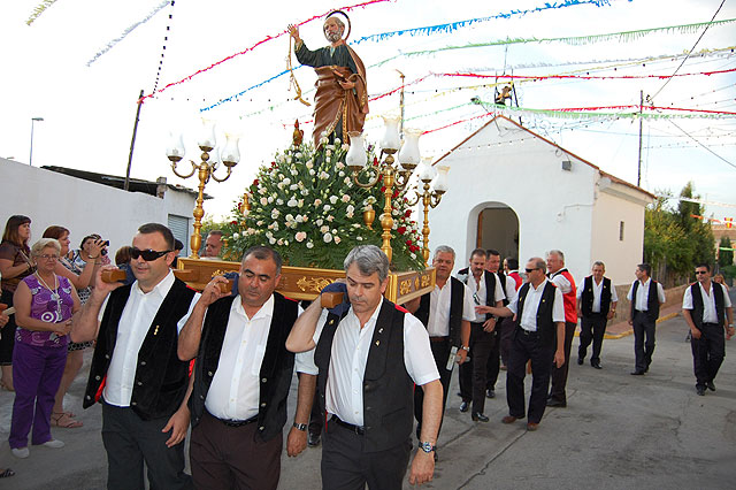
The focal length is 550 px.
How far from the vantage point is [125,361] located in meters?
2.94

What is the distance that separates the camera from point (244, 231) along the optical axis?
4.43 m

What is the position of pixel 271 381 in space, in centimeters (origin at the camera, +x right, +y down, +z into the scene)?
(-49, 69, 280)

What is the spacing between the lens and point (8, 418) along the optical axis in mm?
5406

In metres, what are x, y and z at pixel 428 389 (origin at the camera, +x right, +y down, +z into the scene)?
(0.29, 0.69, 2.62)

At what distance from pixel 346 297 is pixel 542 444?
3.67m

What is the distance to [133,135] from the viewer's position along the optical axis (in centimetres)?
1712

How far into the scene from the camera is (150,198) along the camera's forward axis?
14156mm

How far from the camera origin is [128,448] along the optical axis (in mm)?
2982

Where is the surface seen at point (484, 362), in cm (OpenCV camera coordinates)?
(130, 132, 614)

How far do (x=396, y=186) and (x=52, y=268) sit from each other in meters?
2.98

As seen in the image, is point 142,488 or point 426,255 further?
point 426,255

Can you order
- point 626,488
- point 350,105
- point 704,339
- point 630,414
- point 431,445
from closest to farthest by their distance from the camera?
point 431,445 < point 626,488 < point 350,105 < point 630,414 < point 704,339

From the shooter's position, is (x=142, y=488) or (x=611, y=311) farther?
(x=611, y=311)

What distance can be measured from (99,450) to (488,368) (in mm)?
4712

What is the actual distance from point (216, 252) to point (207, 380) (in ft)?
13.8

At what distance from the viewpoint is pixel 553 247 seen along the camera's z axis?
1452 cm

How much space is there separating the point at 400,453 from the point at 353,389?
42 cm

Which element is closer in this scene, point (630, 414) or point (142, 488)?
point (142, 488)

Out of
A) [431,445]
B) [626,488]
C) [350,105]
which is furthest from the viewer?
[350,105]

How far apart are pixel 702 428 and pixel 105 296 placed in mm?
6387

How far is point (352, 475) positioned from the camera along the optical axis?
271cm

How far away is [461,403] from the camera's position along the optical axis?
22.5 ft
